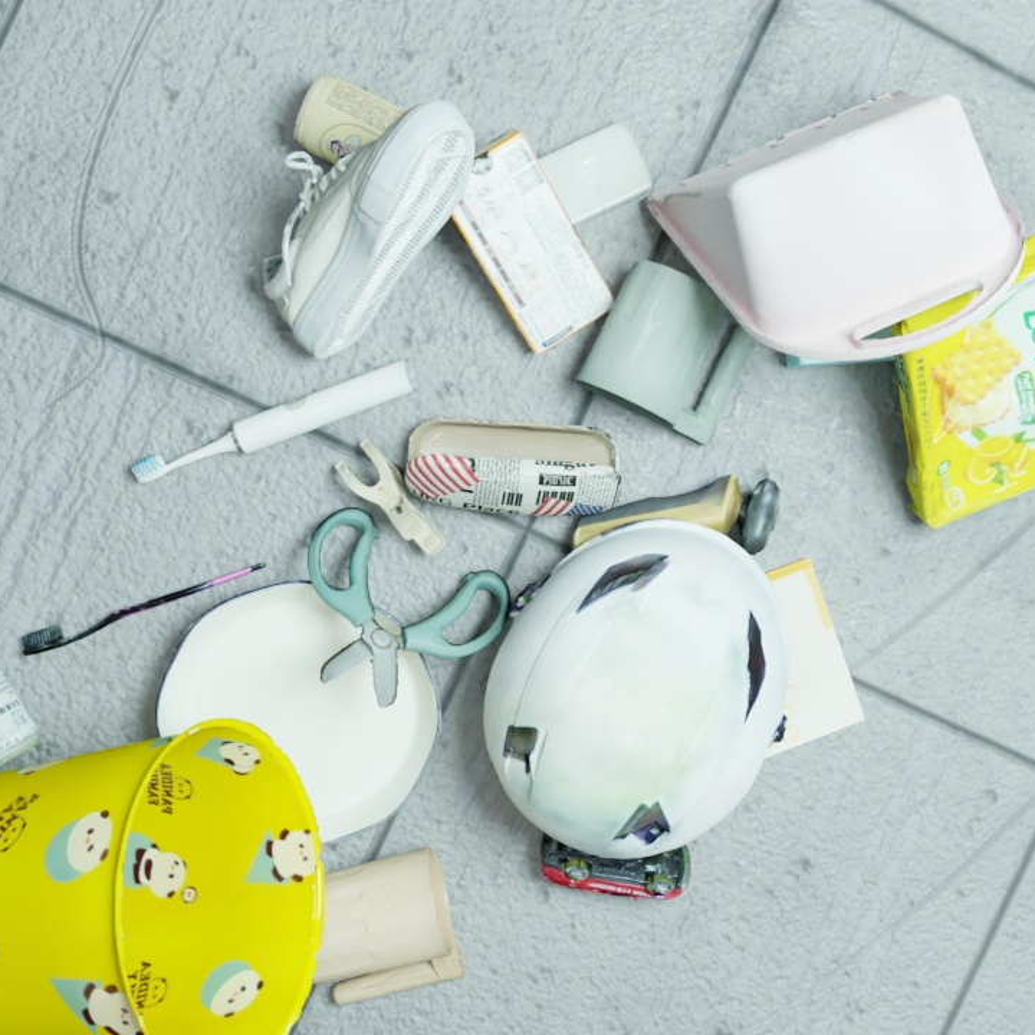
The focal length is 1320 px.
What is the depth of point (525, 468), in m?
0.957
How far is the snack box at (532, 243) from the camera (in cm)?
98.5
